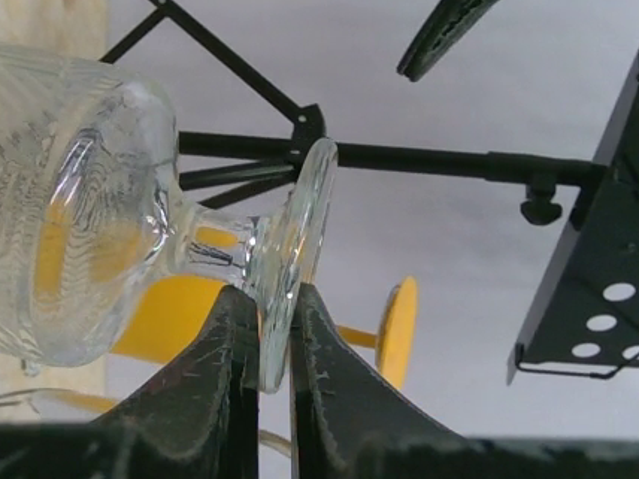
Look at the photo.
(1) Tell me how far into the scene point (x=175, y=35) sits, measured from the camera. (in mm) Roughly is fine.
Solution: 686 millimetres
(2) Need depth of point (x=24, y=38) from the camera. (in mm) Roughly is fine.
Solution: 537 millimetres
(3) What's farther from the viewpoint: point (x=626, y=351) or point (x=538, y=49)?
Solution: point (x=538, y=49)
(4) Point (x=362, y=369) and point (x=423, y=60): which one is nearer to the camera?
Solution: point (x=362, y=369)
